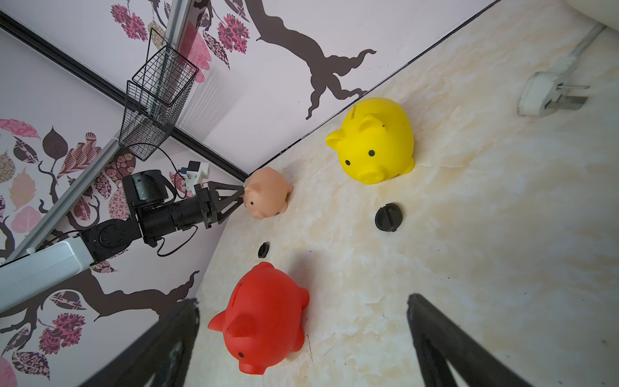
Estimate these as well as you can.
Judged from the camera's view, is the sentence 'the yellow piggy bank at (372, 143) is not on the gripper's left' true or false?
True
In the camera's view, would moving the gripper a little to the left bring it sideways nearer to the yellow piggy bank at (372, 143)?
No
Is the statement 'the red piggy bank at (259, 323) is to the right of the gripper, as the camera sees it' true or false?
False
